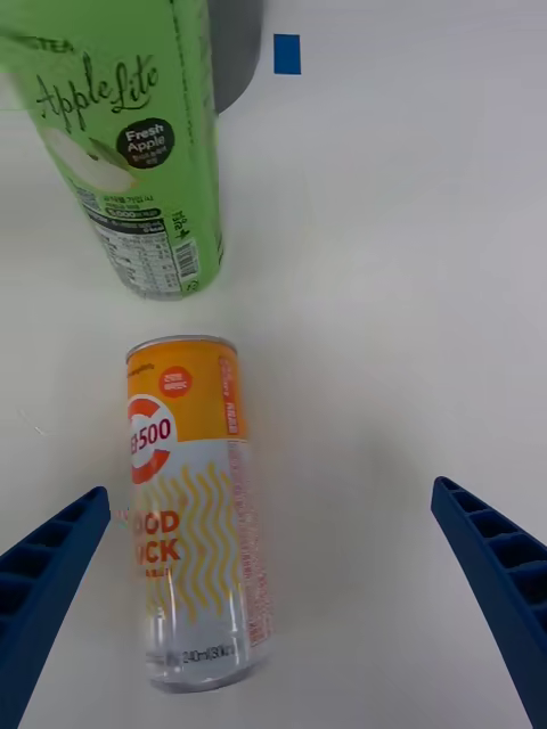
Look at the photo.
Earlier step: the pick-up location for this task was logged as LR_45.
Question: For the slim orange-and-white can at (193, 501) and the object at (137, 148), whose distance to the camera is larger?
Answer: The slim orange-and-white can.

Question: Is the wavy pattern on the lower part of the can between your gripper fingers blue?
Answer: No, the wavy lines on that can are yellow.

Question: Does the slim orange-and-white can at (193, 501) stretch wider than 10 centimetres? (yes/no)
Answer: No.

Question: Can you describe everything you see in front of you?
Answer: I see two drink containers on a pale white surface, one mostly green and the other orange and white. Behind the green one is part of a grey object, with a small blue rectangle near it. My two dark blue gripper fingers show at the left and right edges.

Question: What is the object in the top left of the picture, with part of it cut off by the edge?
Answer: It is a green drink container labelled Apple Lite.

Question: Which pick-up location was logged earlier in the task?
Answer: The pick-up location was logged as LR_45.

